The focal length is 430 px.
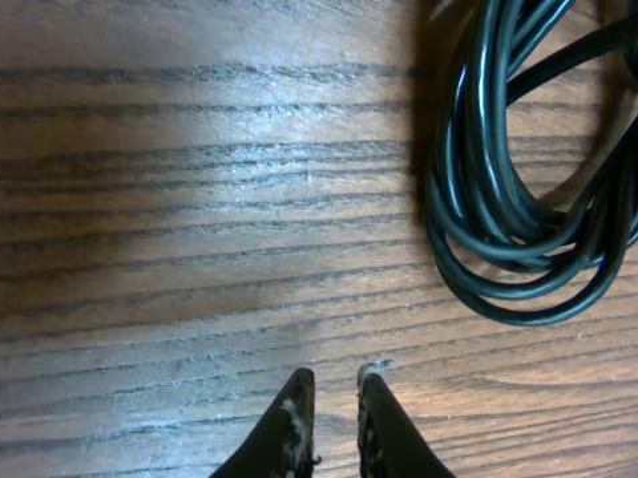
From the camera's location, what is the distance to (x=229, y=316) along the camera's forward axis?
113 mm

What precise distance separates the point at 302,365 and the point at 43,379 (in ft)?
0.20

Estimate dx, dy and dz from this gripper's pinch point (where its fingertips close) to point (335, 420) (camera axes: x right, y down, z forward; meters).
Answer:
(0.001, 0.021, 0.036)

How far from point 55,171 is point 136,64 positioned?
2.8cm

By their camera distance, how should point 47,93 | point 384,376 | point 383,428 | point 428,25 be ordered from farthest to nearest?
point 384,376 → point 428,25 → point 47,93 → point 383,428

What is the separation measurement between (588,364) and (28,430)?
187 millimetres

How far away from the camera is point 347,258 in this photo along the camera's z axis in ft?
0.39

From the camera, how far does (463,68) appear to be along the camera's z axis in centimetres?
10.2

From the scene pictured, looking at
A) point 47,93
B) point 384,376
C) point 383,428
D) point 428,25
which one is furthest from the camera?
point 384,376

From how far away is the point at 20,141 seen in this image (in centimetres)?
9.0

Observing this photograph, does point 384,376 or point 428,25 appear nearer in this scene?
point 428,25

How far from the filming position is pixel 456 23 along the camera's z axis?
0.380 ft

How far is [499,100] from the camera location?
9.8cm

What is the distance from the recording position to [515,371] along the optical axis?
15.3 centimetres

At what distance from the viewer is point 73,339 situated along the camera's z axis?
0.333 feet

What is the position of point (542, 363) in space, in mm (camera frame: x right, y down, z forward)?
(84, 47, 157)

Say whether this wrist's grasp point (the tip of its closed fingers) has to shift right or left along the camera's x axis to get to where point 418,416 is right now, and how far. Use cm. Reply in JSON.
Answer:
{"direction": "right", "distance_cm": 2.9}

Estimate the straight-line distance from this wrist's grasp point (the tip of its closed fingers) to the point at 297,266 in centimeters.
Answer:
3.5

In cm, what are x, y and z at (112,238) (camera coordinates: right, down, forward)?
(-4.6, 0.0, 9.9)

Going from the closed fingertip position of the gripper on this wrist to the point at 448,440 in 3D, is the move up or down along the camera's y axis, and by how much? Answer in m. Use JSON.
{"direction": "down", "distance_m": 0.037}

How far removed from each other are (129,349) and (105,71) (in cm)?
6.3

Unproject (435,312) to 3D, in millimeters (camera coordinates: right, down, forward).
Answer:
(37, 23, 135)

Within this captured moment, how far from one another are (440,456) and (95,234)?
0.13 meters

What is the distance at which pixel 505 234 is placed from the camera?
11.3 cm

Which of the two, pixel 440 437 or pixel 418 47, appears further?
pixel 440 437

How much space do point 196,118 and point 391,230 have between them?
59mm

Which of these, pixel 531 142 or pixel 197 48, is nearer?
pixel 197 48
